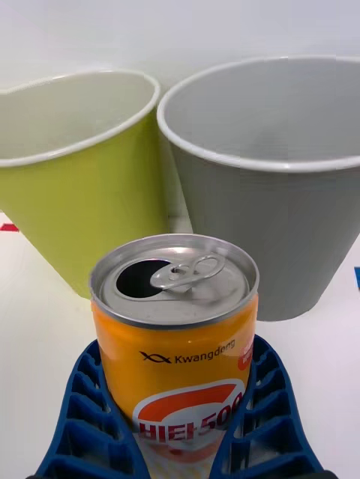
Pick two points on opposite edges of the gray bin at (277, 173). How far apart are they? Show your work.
True size ≈ 28.7 cm
Edge pixels: (258, 60), (258, 319)
Size in the image = 319 - 60 = 259 px
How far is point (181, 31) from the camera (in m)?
0.307
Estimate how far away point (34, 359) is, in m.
0.355
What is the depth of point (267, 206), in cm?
20.3
